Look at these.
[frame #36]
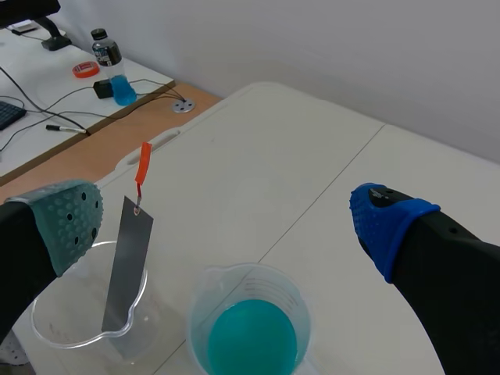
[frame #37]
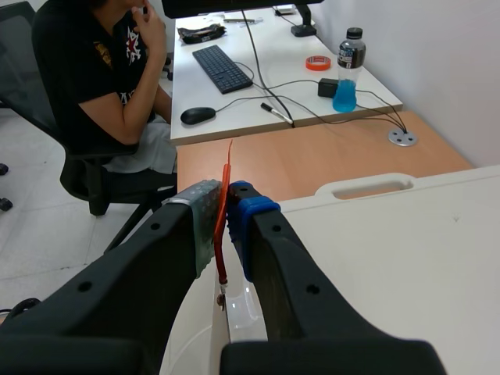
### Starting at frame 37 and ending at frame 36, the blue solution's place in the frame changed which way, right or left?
left

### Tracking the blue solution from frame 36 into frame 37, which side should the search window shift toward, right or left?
right

